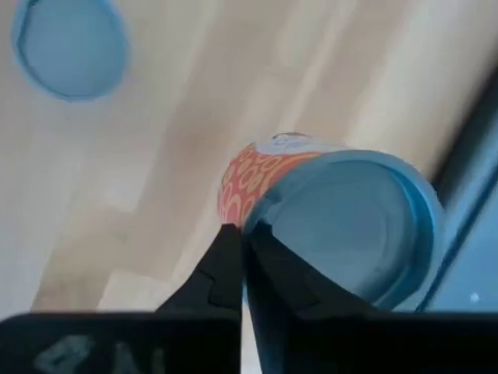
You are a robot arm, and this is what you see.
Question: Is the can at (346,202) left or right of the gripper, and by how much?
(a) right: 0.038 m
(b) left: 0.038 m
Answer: a

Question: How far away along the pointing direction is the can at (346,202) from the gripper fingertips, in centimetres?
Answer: 1.3 cm.

